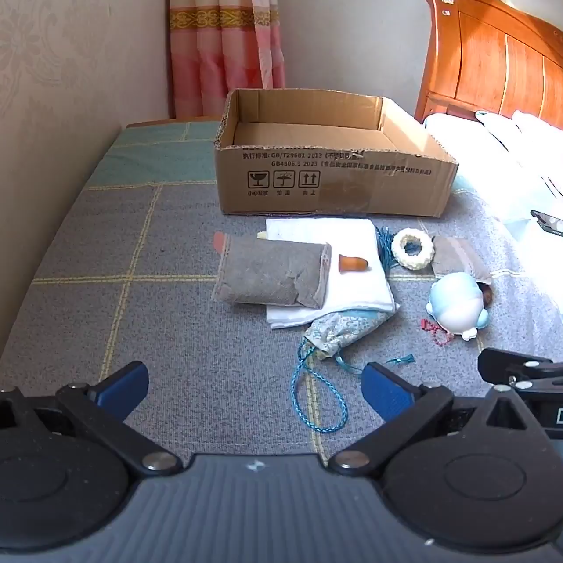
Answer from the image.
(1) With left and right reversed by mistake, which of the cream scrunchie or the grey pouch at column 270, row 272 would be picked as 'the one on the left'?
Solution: The cream scrunchie.
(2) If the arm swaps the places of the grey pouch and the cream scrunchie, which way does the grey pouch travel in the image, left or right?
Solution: Right.
